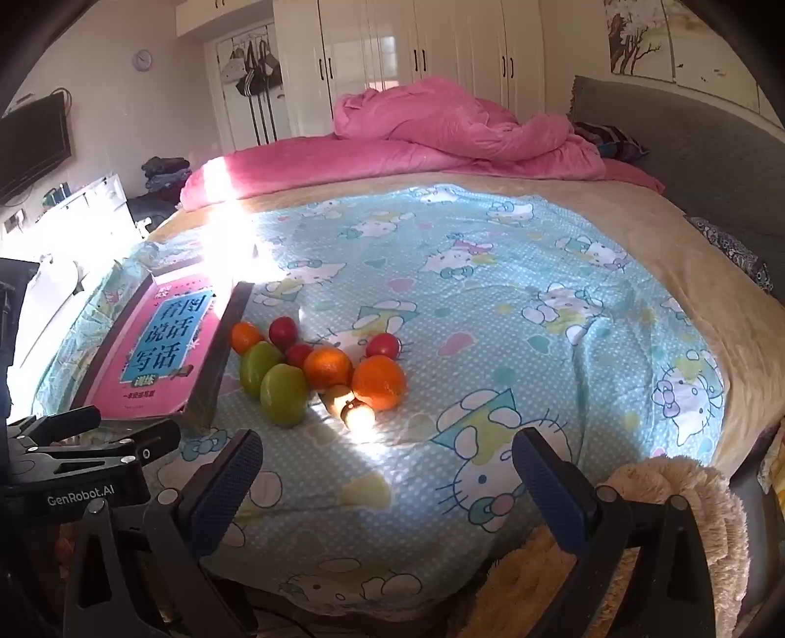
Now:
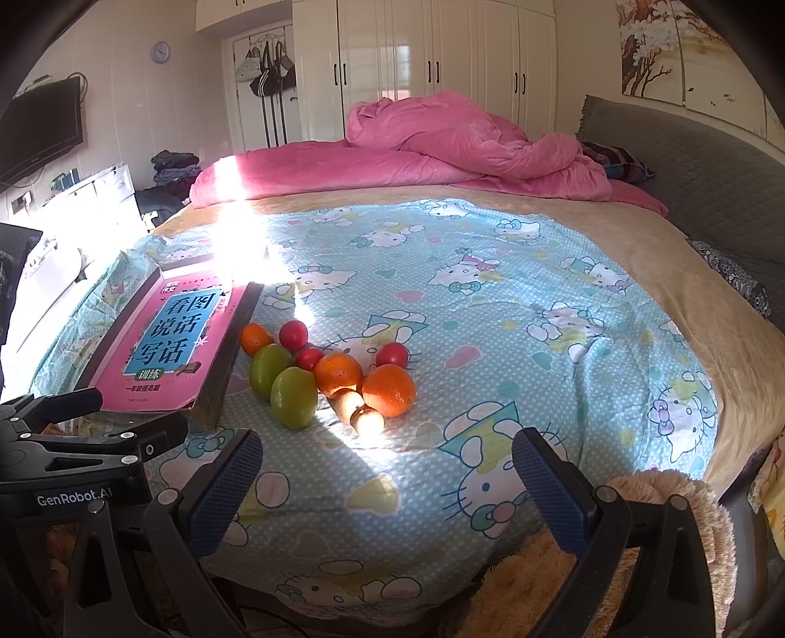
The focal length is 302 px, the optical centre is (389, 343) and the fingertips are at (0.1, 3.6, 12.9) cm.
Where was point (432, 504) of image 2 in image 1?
[427, 499]
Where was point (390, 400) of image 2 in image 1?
[380, 392]
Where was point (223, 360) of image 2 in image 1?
[215, 361]
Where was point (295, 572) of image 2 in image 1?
[295, 571]
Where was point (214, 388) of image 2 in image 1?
[205, 390]
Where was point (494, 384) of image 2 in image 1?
[488, 370]
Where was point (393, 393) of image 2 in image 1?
[382, 385]
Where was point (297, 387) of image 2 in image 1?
[286, 384]
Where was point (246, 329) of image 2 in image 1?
[236, 328]
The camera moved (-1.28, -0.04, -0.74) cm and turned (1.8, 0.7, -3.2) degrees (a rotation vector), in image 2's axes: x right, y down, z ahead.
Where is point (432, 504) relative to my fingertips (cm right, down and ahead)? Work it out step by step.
Match in image 1: (427, 499)
Lens distortion: too large to triangulate
Depth ≈ 18.6 cm
Right of the camera ≈ 3.0 cm
Down from the camera ≈ 11.1 cm
From the fingertips = (right, down, depth) - fingertips = (3.0, 11.1, 18.6) - (0.1, 3.6, 12.9) = (2.9, 7.5, 5.7) cm
Between the fingers? no
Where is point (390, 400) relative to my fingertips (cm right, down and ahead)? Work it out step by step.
Match in image 1: (380, 392)
Lens distortion: small
Corrected for the turn = (380, 392) rotated by (-1.8, -0.7, 3.2) degrees = (373, 401)
Shift in x = 373 - 390 = -17 px
Pixels from centre = 373 - 389 = -16 px
Depth = (focal length · move right - pixels from centre · move ahead) / shift = (302 · (-1.28) - (-16) · (-0.74)) / (-17) = (-386.56 - 11.84) / (-17) = -398.4 / (-17) = 23.4 cm
Right of the camera = (x - centre x) · depth / focal length = (390 - 389) · 23.4 / 302 = 0.1 cm
Down from the camera = (y - centre y) · depth / focal length = (400 - 343) · 23.4 / 302 = 4.4 cm
From the fingertips = (right, down, depth) - fingertips = (0.1, 4.4, 23.4) - (0.1, 3.6, 12.9) = (0.0, 0.8, 10.5) cm
Between the fingers? no
